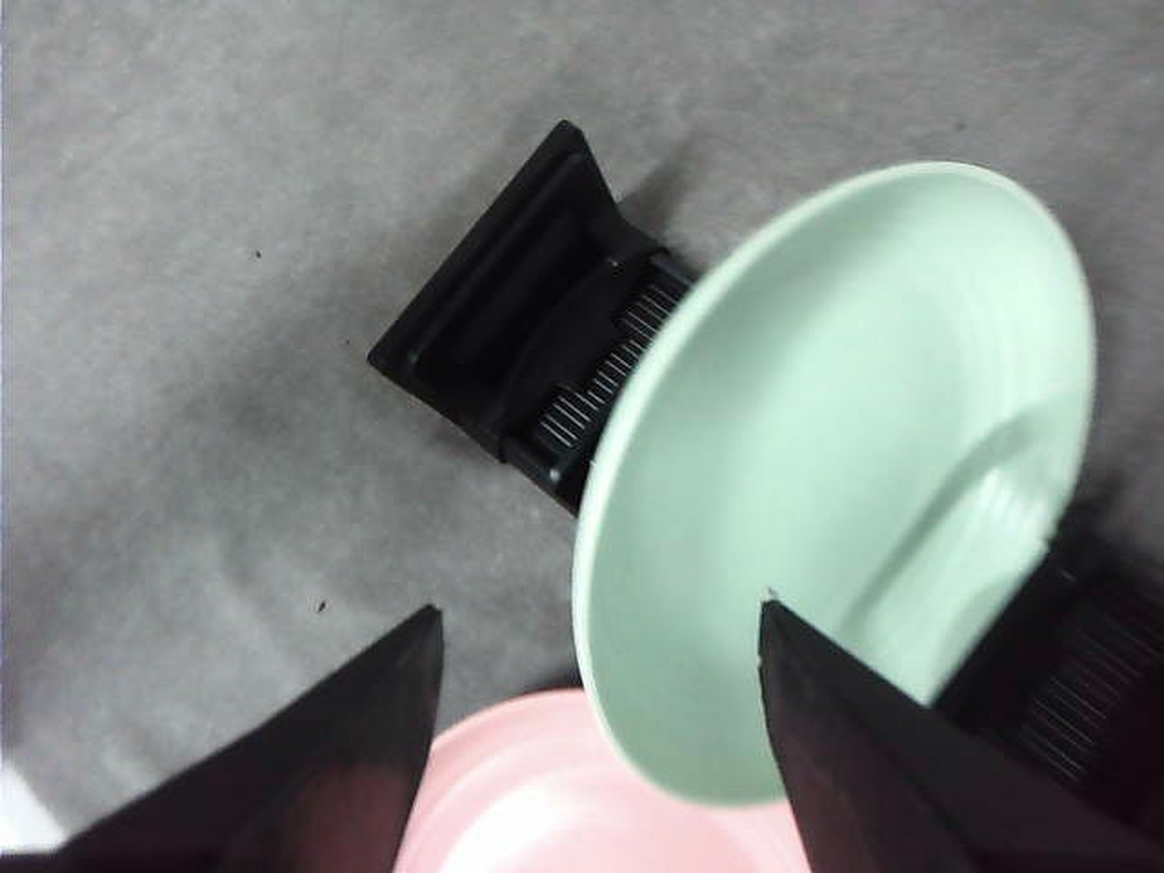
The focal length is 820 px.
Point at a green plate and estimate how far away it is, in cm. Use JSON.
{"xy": [855, 457], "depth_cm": 26.4}
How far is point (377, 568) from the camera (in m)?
0.365
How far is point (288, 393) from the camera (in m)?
0.392
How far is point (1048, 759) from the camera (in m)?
0.289
